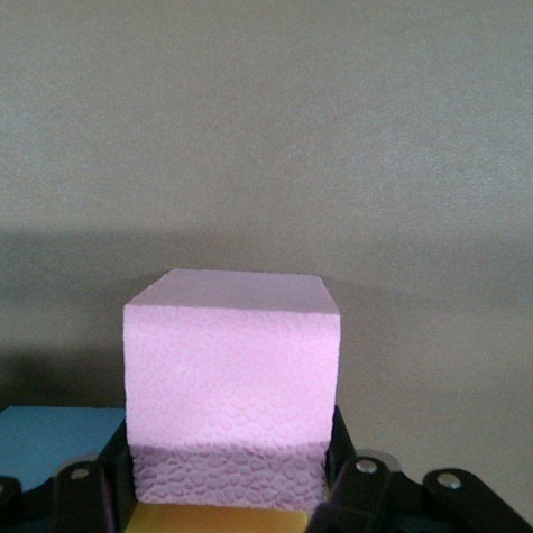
In this image, is the pink block at (232, 355) less than 3.4 cm from the tips of the fingers? no
In this image, is the light blue block at (37, 439) less than 3 cm from the tips of the fingers? no
